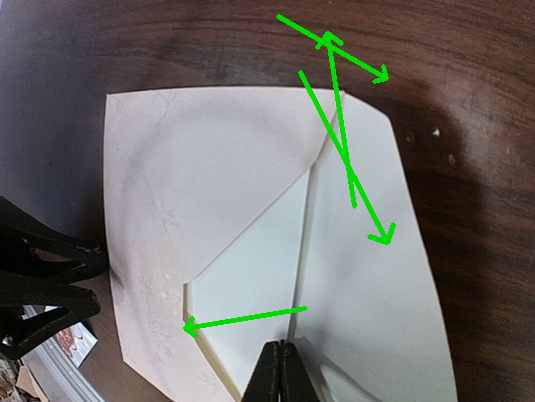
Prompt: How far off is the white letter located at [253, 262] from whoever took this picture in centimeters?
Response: approximately 9.2 cm

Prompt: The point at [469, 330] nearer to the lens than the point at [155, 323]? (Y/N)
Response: Y

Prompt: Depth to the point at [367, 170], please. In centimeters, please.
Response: approximately 7.1 cm

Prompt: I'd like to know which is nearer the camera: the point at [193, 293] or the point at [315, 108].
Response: the point at [315, 108]

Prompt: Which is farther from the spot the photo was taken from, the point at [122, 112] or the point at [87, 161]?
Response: the point at [87, 161]

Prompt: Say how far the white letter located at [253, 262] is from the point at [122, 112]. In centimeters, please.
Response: approximately 8.9 cm

